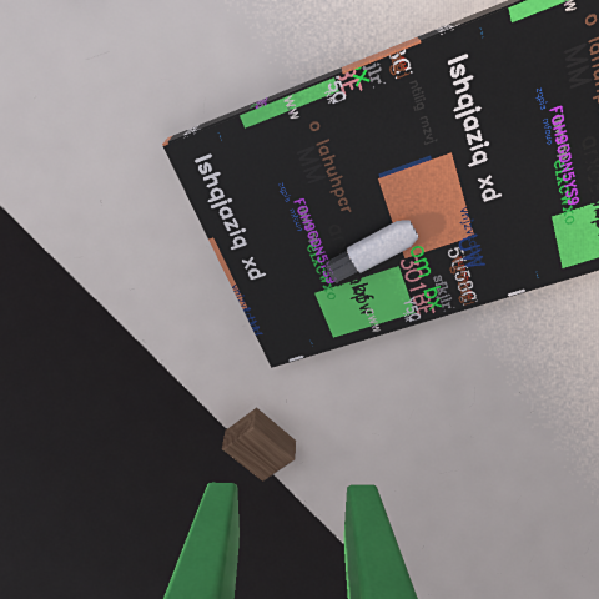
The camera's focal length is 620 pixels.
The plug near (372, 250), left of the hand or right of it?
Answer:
For the plug near (372, 250), it's right.
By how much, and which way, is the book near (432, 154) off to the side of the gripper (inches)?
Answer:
2.8 inches to the right, approximately.
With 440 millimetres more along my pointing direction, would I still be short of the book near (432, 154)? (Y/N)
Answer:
N
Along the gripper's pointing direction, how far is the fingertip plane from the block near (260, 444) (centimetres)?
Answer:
Roughly 24.1 centimetres.
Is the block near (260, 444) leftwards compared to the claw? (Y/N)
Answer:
Y
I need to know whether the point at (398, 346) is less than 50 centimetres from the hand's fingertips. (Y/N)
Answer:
Y
